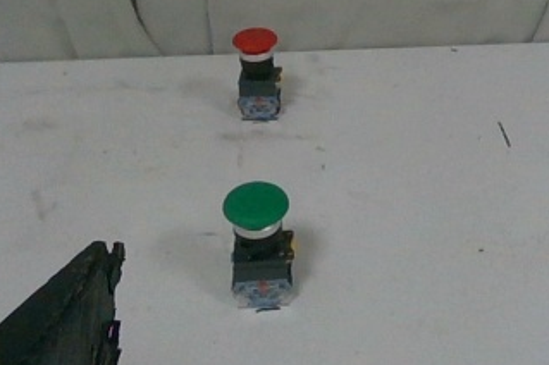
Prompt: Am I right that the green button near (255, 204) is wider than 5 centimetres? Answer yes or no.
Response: no

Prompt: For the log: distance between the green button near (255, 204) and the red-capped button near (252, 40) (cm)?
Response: roughly 21.4 centimetres

